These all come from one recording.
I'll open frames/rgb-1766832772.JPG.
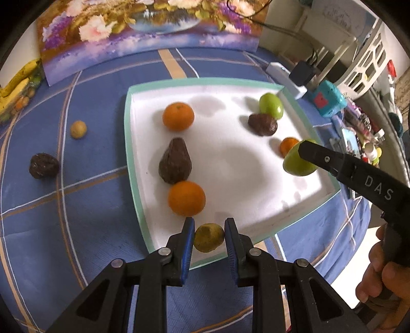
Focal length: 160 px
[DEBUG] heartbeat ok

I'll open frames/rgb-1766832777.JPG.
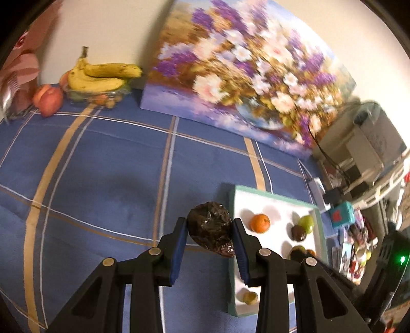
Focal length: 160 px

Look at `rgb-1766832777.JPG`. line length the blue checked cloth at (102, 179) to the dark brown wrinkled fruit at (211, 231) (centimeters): 21
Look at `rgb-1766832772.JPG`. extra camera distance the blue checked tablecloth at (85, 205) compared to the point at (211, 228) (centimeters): 2
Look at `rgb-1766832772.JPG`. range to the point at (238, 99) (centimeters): 24
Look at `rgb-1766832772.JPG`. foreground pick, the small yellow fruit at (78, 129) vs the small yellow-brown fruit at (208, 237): small yellow-brown fruit
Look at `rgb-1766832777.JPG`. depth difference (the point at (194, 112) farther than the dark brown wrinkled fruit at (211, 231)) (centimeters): 26
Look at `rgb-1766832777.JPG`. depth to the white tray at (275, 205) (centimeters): 33
